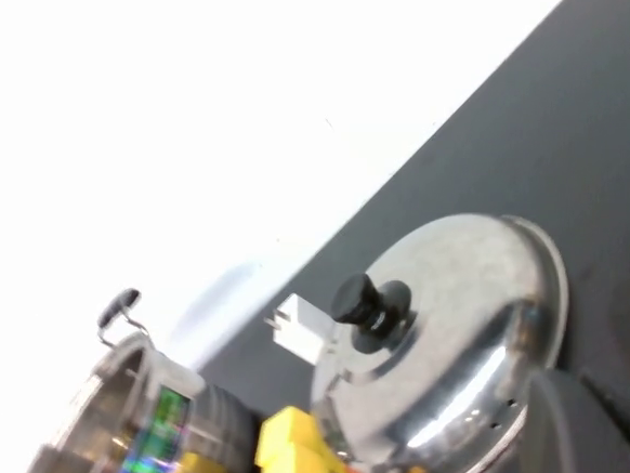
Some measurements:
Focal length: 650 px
The spot at <117, 371> or the spot at <506, 237>: which one is nearer the camera?
spot at <506, 237>

Distance of the spot at <254, 207> relative to the spot at <506, 237>? [cm] Just the number.
37.3

Is the spot at <450, 206> or the spot at <254, 207> the nearer one?
spot at <450, 206>

Is the spot at <612, 125> nearer to the point the photo was taken from than the spot at <144, 366>?
Yes

How far away from the viewer does the spot at <459, 421> sit? [cm] Just the number.
36.5

